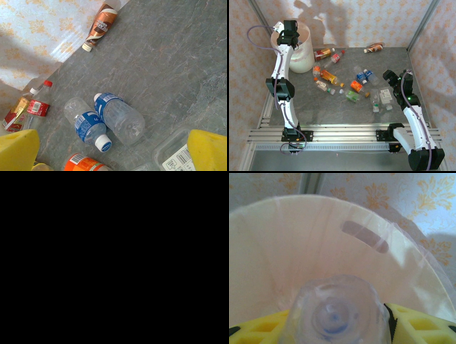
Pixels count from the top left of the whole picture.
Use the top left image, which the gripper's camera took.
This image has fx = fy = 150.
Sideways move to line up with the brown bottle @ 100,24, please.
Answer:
left: 1.6 inches
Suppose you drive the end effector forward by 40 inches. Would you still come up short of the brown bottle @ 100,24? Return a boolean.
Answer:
false
